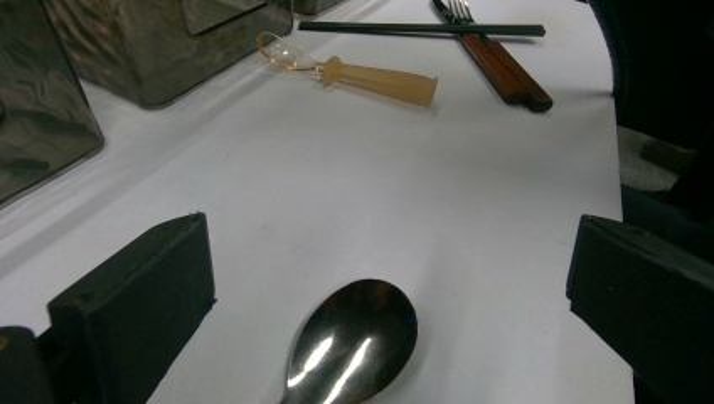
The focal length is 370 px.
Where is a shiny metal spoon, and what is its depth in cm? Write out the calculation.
Location: (354, 345)
Endpoints: (295, 341), (416, 341)
Span in the image = 416 - 295 = 121 px
True span ≈ 4.4 cm
Distance = focal length · true span / span in the image = 370 · 4.4 / 121 = 13.5 cm
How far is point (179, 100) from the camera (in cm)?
22.4
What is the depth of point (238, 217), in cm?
17.2
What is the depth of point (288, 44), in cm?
28.7
